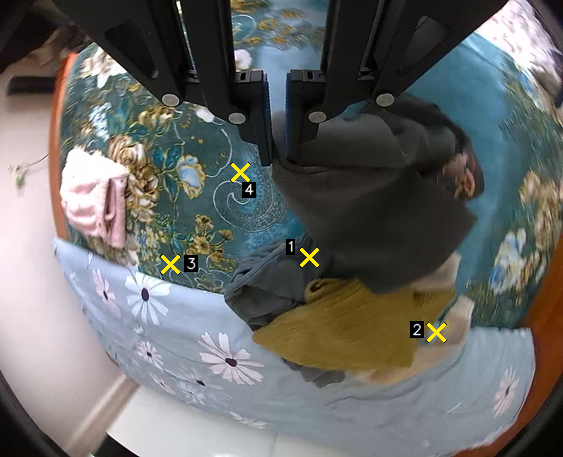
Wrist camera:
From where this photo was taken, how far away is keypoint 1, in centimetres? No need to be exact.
Approx. 38 cm.
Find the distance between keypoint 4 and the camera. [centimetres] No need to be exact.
Approx. 40 cm.
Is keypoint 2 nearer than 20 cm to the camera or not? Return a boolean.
False
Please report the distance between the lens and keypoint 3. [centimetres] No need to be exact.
Approx. 48 cm.
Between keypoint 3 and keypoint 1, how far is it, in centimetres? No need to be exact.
Approx. 35 cm.
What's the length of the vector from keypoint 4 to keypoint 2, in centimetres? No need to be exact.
Approx. 61 cm.
